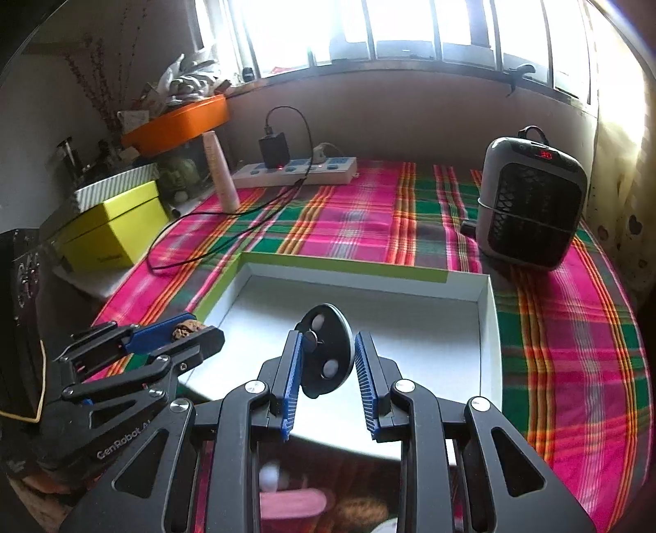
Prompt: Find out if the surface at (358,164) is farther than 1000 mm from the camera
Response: no

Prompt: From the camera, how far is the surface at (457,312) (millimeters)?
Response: 199 mm

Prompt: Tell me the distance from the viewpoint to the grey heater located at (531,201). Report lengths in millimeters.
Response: 170 mm

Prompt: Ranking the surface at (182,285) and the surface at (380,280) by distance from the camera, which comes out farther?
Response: the surface at (182,285)

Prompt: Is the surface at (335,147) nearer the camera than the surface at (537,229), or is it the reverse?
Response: the surface at (537,229)

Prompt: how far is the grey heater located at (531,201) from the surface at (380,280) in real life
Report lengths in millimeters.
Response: 169 mm

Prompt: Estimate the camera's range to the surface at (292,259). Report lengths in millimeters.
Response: 239 mm

